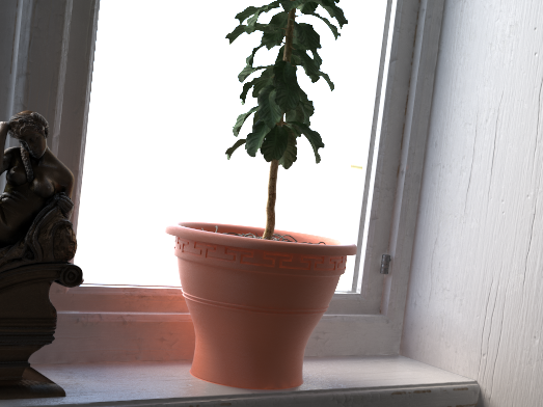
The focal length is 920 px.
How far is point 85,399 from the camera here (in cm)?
111

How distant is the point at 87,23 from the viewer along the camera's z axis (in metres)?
1.30

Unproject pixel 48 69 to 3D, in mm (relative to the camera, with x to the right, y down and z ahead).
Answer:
(-284, -172, 1246)

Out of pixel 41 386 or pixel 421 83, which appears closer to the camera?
pixel 41 386

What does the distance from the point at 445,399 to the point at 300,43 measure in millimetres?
589

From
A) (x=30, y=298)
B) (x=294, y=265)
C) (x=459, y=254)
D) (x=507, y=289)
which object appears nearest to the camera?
(x=30, y=298)

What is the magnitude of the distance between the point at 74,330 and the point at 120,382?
0.41 feet

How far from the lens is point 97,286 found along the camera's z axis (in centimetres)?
135

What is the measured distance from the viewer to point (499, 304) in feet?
4.67

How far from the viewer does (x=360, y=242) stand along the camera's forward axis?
1622 millimetres

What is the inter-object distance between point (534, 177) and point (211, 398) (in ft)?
1.96

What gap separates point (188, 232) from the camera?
1221 mm

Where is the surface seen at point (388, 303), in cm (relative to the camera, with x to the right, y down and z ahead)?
(21, 18, 160)

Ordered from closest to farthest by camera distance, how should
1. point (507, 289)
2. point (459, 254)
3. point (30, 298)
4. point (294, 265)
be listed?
1. point (30, 298)
2. point (294, 265)
3. point (507, 289)
4. point (459, 254)

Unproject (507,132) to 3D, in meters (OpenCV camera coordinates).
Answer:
(0.37, -0.11, 1.44)

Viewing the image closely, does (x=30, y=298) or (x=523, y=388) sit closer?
(x=30, y=298)

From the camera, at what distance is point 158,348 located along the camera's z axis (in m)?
1.36

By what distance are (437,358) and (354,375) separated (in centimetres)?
20

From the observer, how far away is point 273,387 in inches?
49.3

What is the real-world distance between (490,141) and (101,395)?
2.40 ft

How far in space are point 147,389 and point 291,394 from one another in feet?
0.64

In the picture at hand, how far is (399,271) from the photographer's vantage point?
160cm

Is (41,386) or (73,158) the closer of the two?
(41,386)
